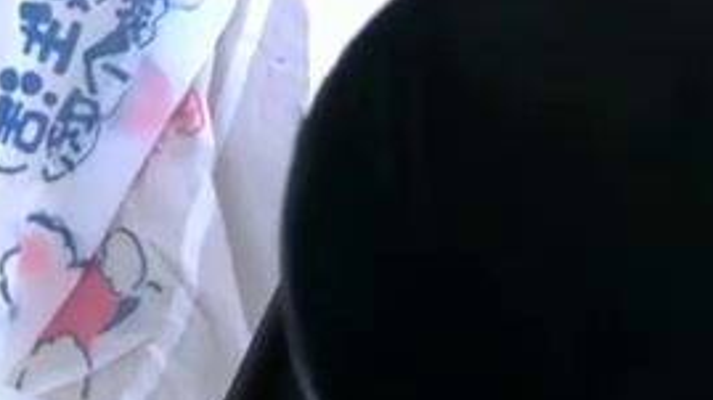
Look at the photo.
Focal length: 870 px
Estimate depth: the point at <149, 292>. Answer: Approx. 326mm.
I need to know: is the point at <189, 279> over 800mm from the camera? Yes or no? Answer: No.
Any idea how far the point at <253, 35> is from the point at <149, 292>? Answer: Approx. 101mm.
